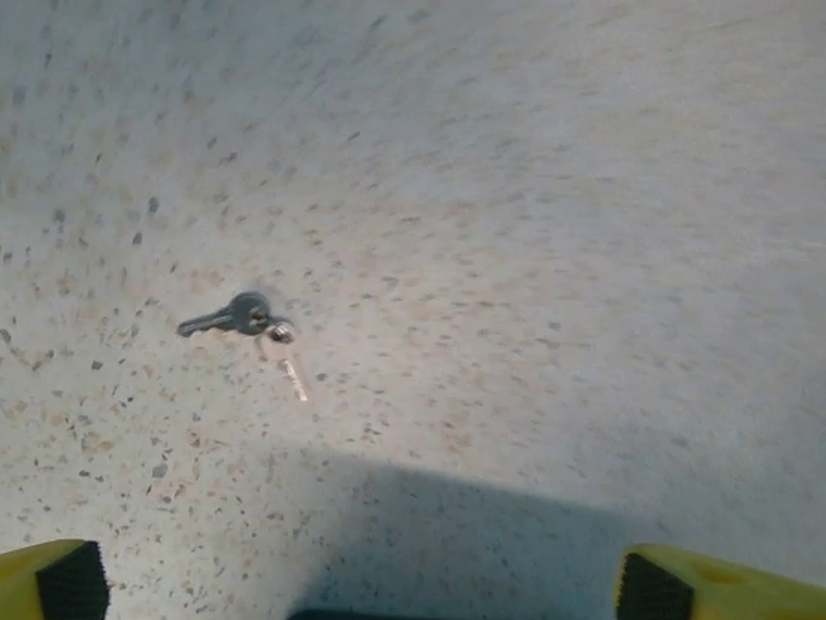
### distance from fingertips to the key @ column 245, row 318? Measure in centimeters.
11.6 cm.

